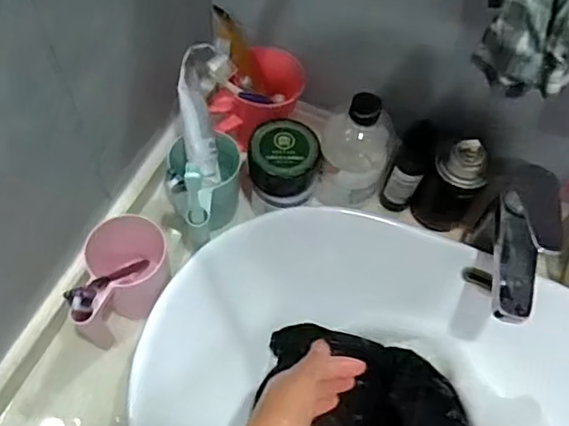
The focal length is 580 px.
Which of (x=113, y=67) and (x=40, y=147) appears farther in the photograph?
(x=113, y=67)

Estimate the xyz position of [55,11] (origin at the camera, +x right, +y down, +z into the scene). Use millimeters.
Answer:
(-166, -147, 418)

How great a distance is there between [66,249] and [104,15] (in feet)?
0.78

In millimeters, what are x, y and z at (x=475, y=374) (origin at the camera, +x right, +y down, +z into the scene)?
(217, 183, 652)

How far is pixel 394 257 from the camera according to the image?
65.4 cm

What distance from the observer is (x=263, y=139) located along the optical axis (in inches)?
23.61

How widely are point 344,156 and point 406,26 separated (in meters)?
0.15

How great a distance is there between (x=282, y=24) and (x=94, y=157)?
0.796 feet

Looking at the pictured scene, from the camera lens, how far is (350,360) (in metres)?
0.49

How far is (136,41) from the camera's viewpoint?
0.55m

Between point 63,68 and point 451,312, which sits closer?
point 63,68

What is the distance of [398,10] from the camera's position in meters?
0.59

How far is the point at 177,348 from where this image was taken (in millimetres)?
571

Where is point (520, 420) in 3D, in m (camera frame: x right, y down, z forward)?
(0.261, 0.230, 0.637)

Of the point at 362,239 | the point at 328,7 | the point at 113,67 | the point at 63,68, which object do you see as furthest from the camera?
the point at 362,239

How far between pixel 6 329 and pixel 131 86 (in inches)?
10.30

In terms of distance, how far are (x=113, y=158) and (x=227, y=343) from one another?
22.8cm

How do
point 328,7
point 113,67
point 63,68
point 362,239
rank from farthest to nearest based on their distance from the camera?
point 362,239, point 328,7, point 113,67, point 63,68

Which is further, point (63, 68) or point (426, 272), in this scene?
point (426, 272)

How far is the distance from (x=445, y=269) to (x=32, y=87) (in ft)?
1.49

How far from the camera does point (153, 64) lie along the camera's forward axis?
0.59 m

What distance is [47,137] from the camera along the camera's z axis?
1.574 feet

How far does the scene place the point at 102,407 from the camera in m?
0.56
